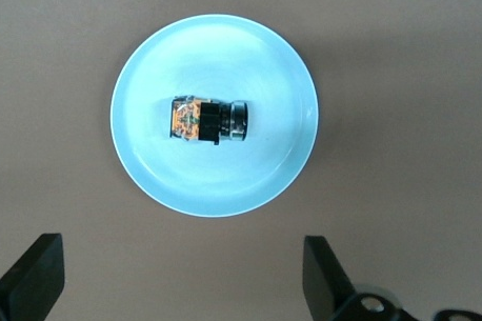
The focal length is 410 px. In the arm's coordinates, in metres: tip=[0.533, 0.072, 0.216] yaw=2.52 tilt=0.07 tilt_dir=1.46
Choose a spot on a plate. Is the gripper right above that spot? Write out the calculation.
Plate: at (274, 63)
Spot straight below the gripper: (189, 141)
Gap right in the picture ≈ 0.078 m
Gap up in the picture ≈ 0.066 m
Picture right, in the arm's axes = (cos(yaw), sin(yaw)) = (cos(2.52), sin(2.52)) = (-0.813, 0.582)
Picture up, in the arm's axes = (-sin(yaw), cos(yaw)) = (-0.582, -0.813)
Move = gap right × picture right + gap up × picture up = 0.078 × (-0.813, 0.582) + 0.066 × (-0.582, -0.813) = (-0.102, -0.008) m
New position = tip + move = (0.533, 0.072) + (-0.102, -0.008) = (0.431, 0.064) m
Length of the move = √((-0.102)² + (-0.008)²) = 0.102 m
Lined up (within 0.02 m)? 0.102 ≥ 0.02, so no
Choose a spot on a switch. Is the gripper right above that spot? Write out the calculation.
Switch: at (207, 120)
Spot straight below the gripper: (189, 141)
Gap right in the picture ≈ 0.017 m
Gap up in the picture ≈ 0.019 m
Picture right, in the arm's axes = (cos(yaw), sin(yaw)) = (cos(2.52), sin(2.52)) = (-0.813, 0.582)
Picture up, in the arm's axes = (-sin(yaw), cos(yaw)) = (-0.582, -0.813)
Move = gap right × picture right + gap up × picture up = 0.017 × (-0.813, 0.582) + 0.019 × (-0.582, -0.813) = (-0.025, -0.006) m
New position = tip + move = (0.533, 0.072) + (-0.025, -0.006) = (0.508, 0.066) m
Length of the move = √((-0.025)² + (-0.006)²) = 0.026 m
Lined up (within 0.02 m)? 0.026 ≥ 0.02, so no
